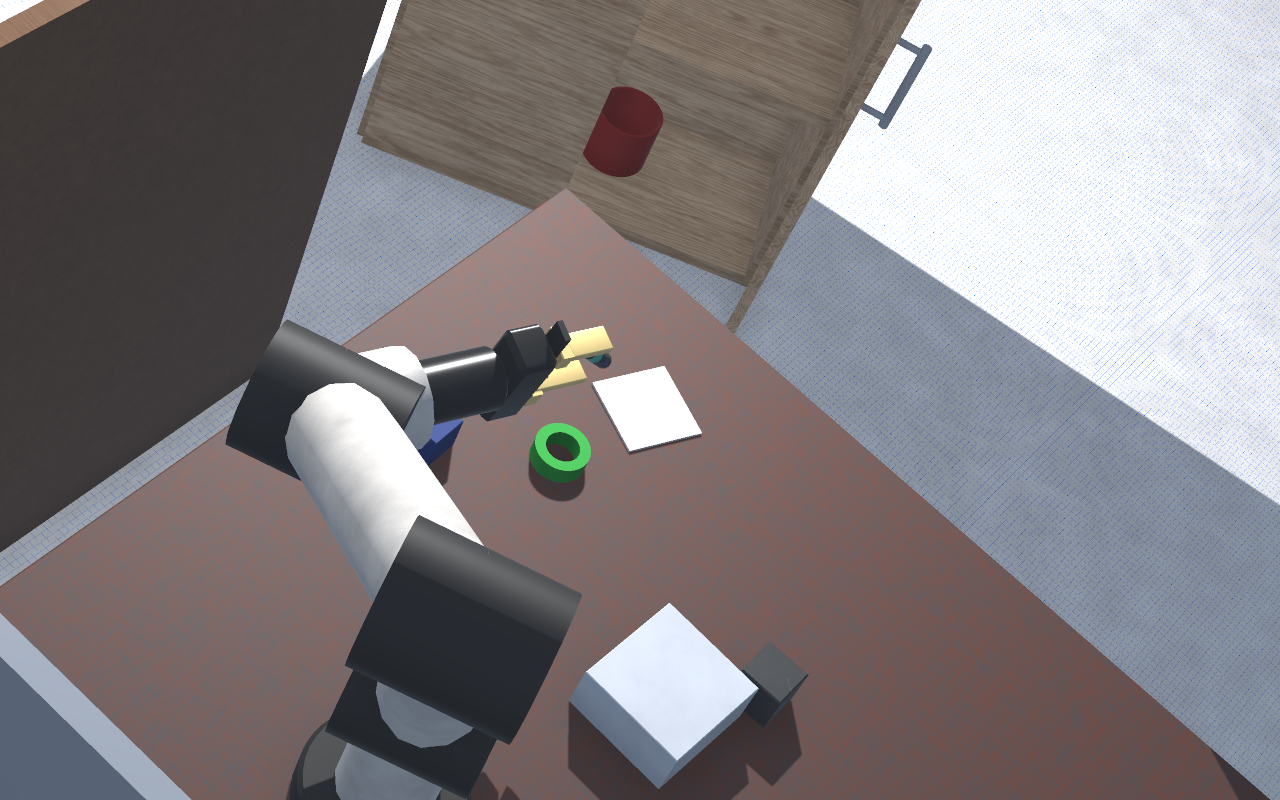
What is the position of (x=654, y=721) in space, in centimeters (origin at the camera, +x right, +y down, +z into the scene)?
(1.2, 26.5, 205.1)

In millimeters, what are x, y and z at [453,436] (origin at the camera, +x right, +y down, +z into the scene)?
(-165, 32, 2195)

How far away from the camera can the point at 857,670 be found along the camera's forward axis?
7.249ft

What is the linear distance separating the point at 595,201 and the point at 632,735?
4.332 ft

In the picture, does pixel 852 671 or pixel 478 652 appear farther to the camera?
pixel 852 671

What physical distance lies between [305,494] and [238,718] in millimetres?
230

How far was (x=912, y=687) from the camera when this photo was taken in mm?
2217

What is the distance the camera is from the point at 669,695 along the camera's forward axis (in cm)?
207.0

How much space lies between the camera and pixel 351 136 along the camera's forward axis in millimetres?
3220

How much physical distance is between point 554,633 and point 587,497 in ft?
2.264

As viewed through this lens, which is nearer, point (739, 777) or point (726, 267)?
point (739, 777)

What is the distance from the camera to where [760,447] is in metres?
2.327

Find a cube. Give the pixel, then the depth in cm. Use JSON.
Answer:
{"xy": [772, 683], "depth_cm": 211.8}

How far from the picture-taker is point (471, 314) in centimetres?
231.2

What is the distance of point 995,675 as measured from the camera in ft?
7.397

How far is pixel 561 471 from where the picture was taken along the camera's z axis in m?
2.215

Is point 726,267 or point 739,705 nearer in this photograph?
point 739,705

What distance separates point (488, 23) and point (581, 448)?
93.7 centimetres
